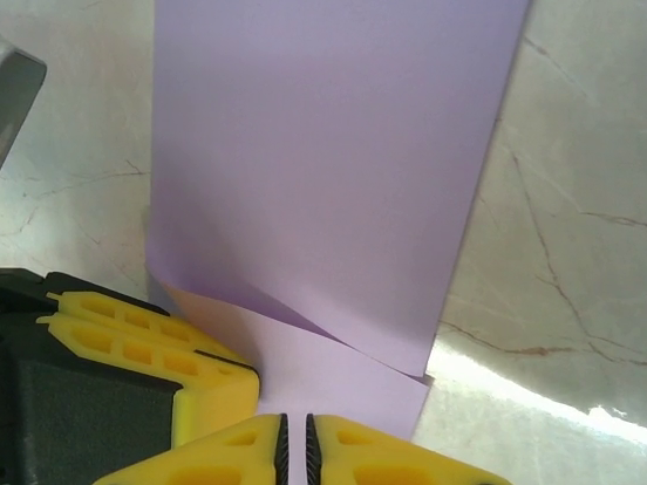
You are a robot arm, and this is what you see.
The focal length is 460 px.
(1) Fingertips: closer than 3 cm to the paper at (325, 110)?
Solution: no
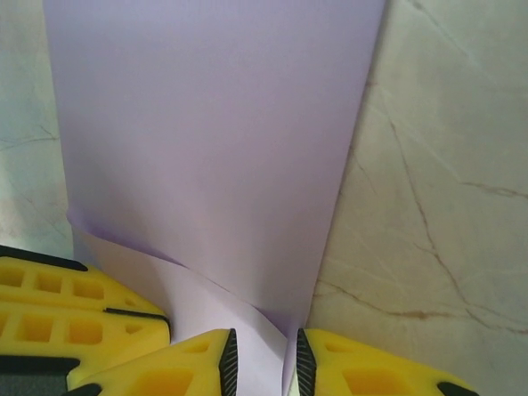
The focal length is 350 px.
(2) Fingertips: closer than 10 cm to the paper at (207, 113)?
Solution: yes
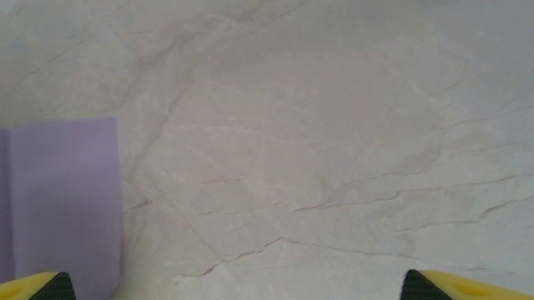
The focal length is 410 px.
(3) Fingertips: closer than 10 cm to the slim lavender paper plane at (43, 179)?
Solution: no
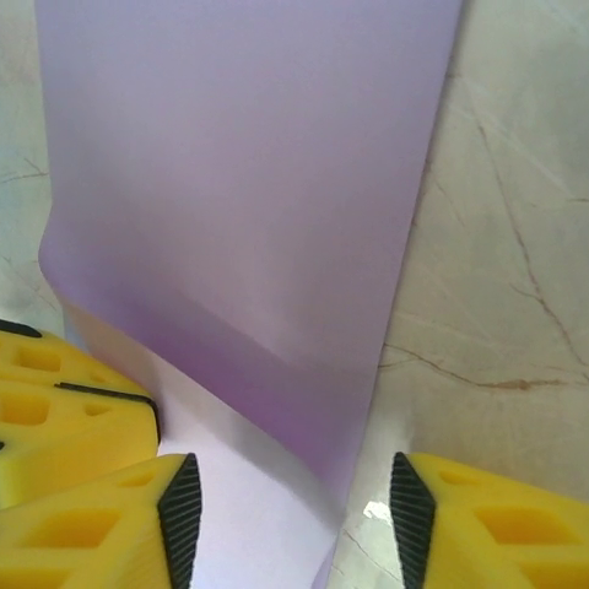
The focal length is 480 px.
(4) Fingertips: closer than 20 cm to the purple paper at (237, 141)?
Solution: yes
